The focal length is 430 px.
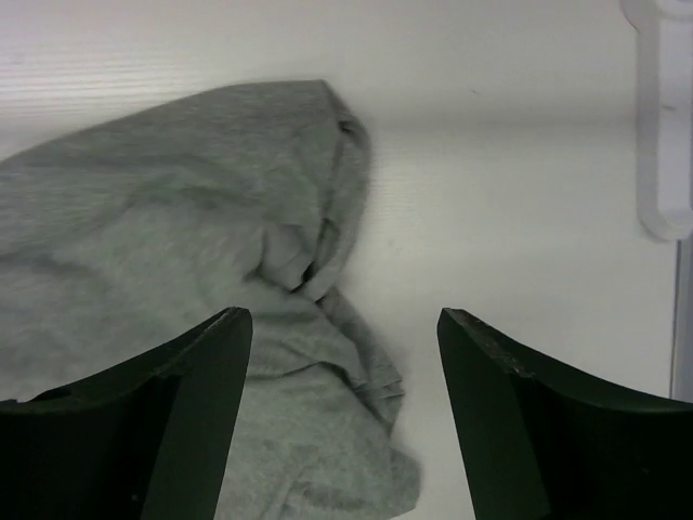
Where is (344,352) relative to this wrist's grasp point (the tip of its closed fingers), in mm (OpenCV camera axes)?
(1, 39, 123)

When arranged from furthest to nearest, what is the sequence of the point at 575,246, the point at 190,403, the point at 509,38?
the point at 575,246, the point at 509,38, the point at 190,403

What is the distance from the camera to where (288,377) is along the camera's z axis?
10.52 inches

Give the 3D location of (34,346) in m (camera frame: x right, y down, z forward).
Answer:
(-0.189, 0.054, 0.258)

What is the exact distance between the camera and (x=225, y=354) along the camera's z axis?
12.4cm

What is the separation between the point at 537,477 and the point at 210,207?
21.8 centimetres

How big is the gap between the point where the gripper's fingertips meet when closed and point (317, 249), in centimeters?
13.1

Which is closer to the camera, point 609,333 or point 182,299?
point 182,299

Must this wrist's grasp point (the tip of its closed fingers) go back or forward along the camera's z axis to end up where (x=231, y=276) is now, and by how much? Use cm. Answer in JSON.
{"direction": "forward", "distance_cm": 8.7}

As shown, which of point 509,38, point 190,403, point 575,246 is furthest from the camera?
point 575,246

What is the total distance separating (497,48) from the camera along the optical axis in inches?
12.03

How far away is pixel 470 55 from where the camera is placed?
0.995 ft

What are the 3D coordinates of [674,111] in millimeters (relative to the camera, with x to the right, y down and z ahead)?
(246, -109, 313)

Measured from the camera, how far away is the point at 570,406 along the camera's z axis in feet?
0.208

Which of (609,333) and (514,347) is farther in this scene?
(609,333)

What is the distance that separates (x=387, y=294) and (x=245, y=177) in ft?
0.430

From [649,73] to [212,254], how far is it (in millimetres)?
339

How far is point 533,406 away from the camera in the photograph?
0.075 metres

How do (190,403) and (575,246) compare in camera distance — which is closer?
(190,403)

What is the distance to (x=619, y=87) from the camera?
0.324 metres

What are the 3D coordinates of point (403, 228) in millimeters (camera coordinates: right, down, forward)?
(44, -22, 313)

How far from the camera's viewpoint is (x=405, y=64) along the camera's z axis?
0.297 metres

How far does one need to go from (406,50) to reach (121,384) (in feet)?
0.942

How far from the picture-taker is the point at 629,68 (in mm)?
323

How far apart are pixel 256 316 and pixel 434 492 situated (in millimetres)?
221

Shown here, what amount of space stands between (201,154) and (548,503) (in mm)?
267

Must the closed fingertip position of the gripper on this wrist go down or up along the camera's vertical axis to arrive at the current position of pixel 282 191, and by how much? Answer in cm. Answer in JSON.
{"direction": "up", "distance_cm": 6.3}
